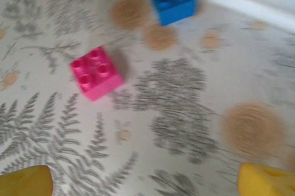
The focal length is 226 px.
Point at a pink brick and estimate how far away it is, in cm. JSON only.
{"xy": [96, 73], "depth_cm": 17.3}
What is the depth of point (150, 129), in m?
0.170
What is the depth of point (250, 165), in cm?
8.5
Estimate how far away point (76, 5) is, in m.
0.229
